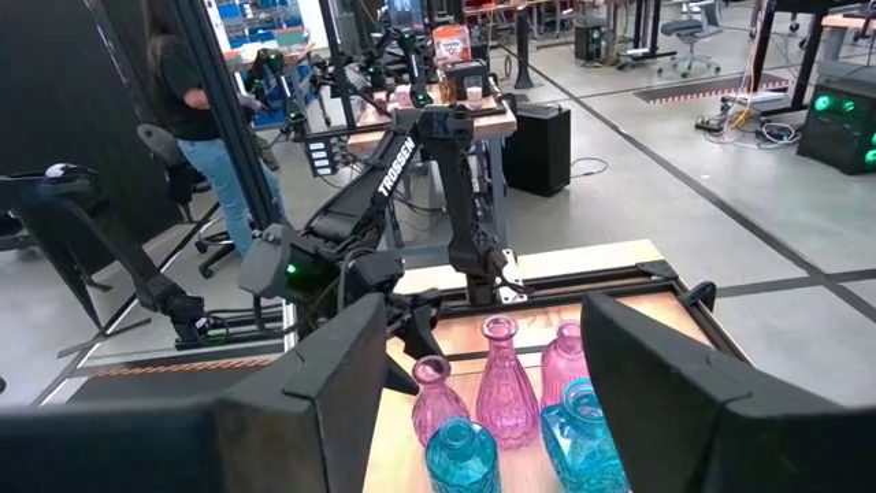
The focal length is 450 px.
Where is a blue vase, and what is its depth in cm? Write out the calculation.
Pixel: (460, 449)
Edges: (426, 455), (497, 455)
Size in the image = 497 - 426 = 71 px
Real size ≈ 6.3 cm
Distance from the camera = focal length · real size / size in the image = 450 · 6.3 / 71 = 39.9 cm
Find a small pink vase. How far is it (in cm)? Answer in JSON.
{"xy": [564, 363], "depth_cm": 45.7}
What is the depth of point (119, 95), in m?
2.822
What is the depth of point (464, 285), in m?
0.927
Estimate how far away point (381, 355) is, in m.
0.102
